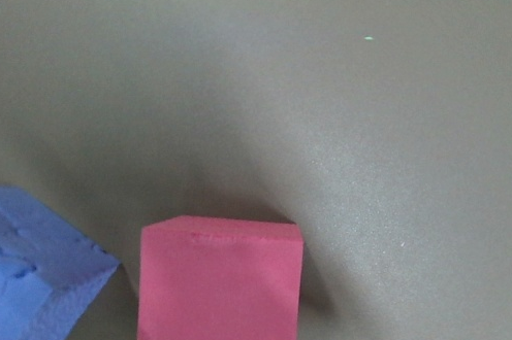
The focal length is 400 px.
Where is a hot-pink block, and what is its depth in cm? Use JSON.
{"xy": [220, 285], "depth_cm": 15.0}
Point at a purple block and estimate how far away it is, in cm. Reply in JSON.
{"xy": [43, 270], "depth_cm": 15.1}
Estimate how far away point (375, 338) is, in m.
0.212
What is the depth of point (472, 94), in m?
0.204
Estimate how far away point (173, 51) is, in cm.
19.2
